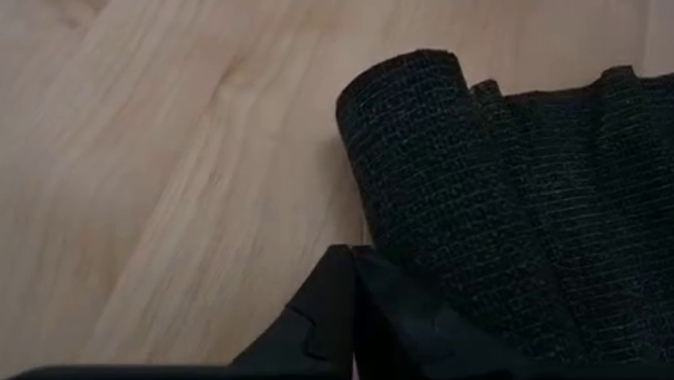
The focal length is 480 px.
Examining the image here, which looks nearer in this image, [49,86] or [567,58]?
[49,86]

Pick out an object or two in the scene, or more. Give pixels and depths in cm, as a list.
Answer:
- small roll [421,137]: 12.3 cm

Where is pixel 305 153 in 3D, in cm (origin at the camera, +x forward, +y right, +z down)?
(14.0, -1.0, -1.1)

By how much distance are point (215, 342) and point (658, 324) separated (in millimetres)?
120

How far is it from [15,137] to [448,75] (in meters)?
0.12

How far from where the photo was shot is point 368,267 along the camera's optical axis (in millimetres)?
92

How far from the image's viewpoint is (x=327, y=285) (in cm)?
8.2

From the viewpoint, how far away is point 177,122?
13.6 cm

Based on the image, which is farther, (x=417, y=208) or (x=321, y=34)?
(x=321, y=34)

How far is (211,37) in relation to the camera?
0.486 ft

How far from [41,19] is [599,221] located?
0.18 m

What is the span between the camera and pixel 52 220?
0.12 meters

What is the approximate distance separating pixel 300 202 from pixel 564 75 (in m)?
0.10

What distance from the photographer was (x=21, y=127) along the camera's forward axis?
0.419 feet

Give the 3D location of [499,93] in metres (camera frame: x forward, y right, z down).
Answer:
(0.152, 0.050, -0.030)

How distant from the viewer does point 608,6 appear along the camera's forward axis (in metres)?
0.18

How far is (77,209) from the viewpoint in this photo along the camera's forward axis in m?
0.12

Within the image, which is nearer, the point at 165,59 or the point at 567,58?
the point at 165,59
